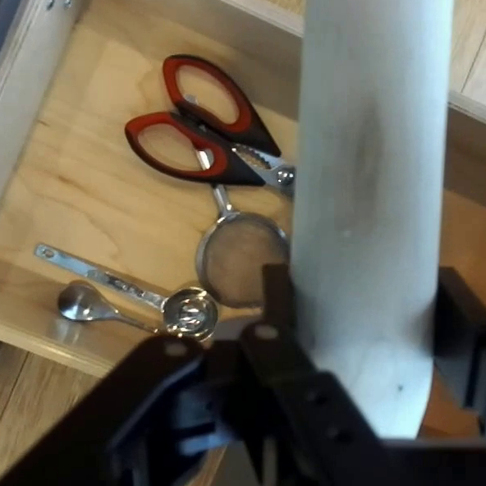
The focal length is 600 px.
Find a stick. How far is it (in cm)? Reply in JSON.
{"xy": [375, 74], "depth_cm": 13.9}
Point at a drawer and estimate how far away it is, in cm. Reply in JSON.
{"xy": [17, 176], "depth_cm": 46.8}
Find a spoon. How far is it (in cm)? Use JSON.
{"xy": [83, 305], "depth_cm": 46.1}
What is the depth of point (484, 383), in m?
0.13
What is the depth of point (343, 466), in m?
0.08
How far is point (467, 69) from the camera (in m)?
1.18
